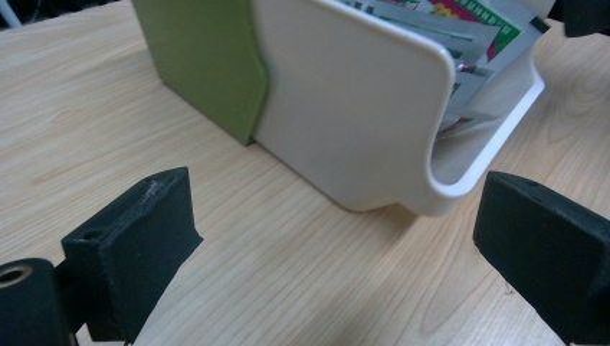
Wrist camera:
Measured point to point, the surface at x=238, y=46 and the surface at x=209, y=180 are 0.09m apart.
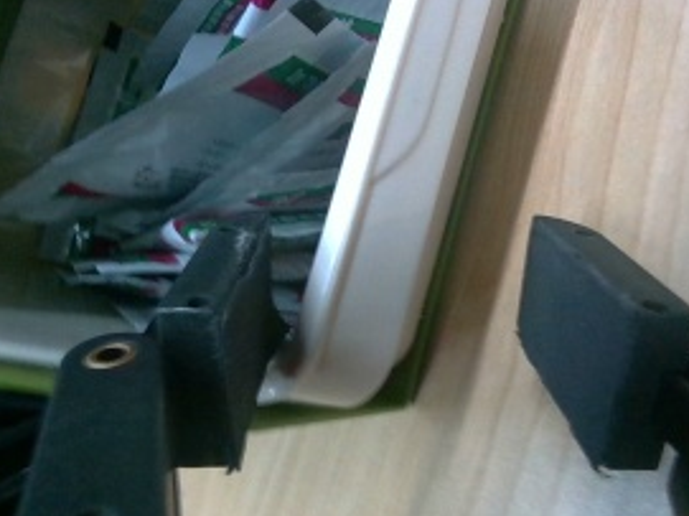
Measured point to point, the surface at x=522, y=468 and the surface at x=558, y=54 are 0.11m apart.
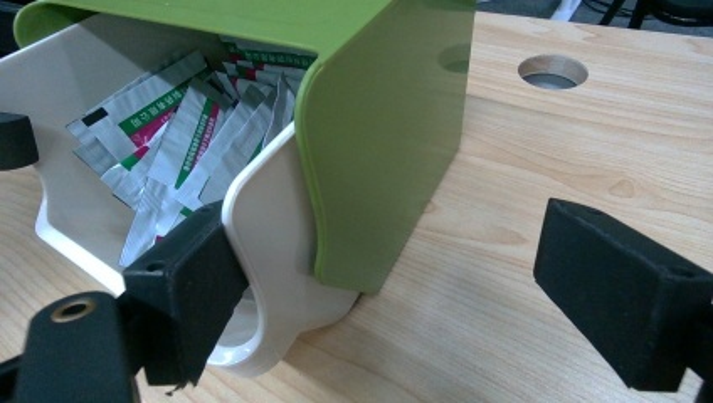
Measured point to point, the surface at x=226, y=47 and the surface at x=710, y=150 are 0.28m apart.
